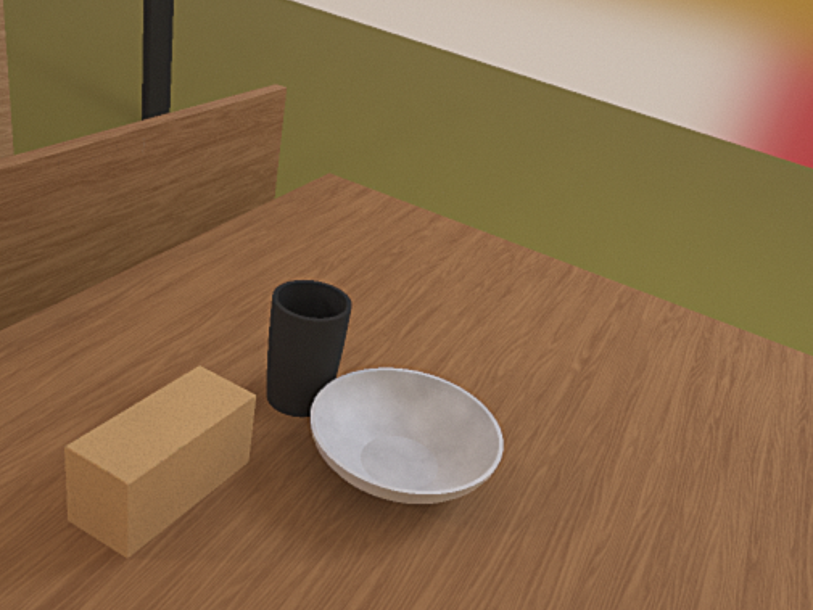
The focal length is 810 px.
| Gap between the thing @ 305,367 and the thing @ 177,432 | 3 inches |
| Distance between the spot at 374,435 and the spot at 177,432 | 8 inches |
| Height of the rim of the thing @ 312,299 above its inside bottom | 4 inches |
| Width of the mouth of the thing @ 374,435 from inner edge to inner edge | 7 inches |
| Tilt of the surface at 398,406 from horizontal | 35° |
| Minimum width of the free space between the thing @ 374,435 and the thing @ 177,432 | 2 inches |
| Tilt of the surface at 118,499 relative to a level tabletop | 90° |
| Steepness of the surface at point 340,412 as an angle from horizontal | 40° |
